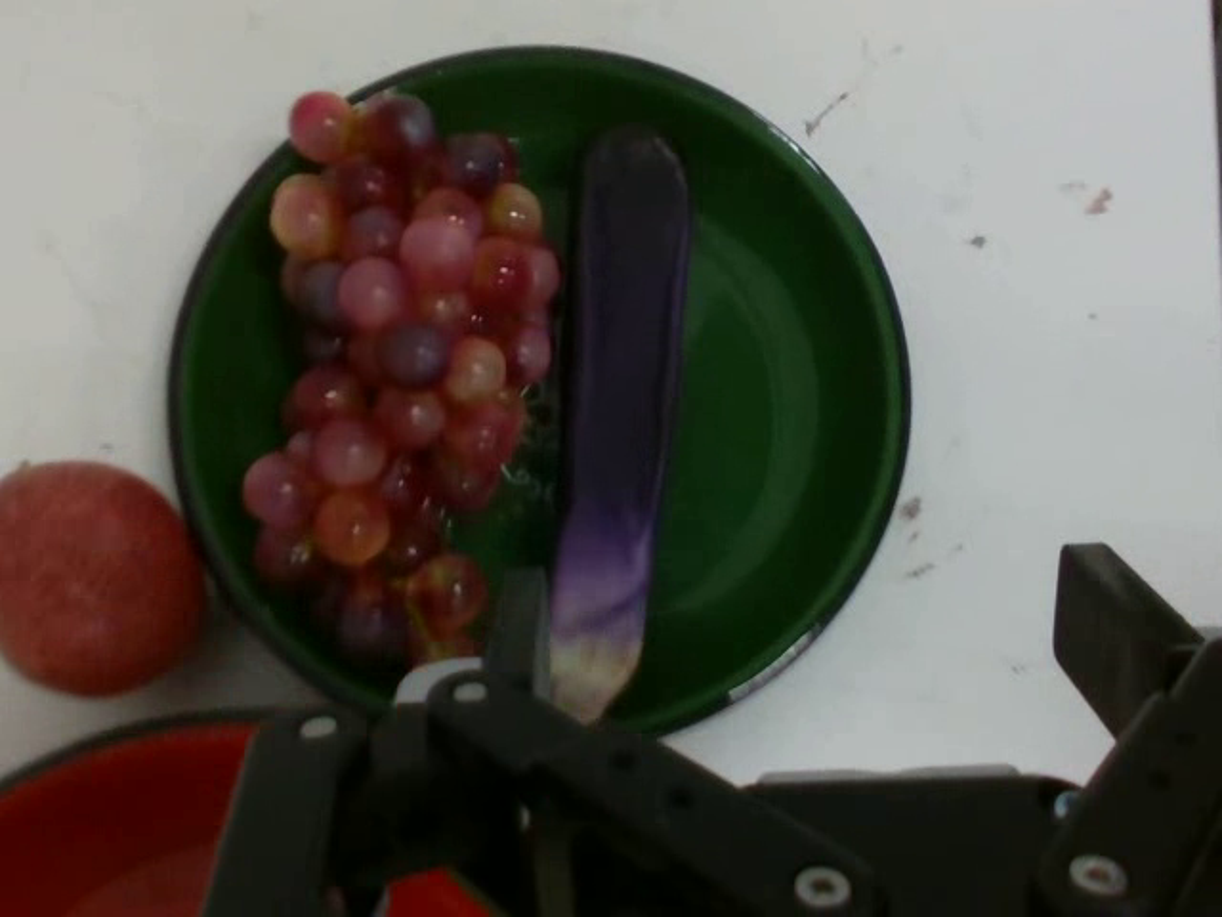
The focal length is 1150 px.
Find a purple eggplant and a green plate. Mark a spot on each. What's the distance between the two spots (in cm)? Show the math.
Purple eggplant: at (619, 383), depth: about 33.3 cm
Green plate: at (802, 383), depth: about 37.4 cm
Gap across the image: about 6.0 cm
Depth gap = 37.4 - 33.3 = 4.1 cm
Distance = sqrt(gap across the image^2 + depth gap^2) = sqrt(6.0^2 + 4.1^2) = 7.3 cm
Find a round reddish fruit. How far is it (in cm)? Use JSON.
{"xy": [84, 572], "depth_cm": 30.1}
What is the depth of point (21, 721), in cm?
34.2
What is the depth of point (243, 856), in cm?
10.6
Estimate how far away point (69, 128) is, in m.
0.39
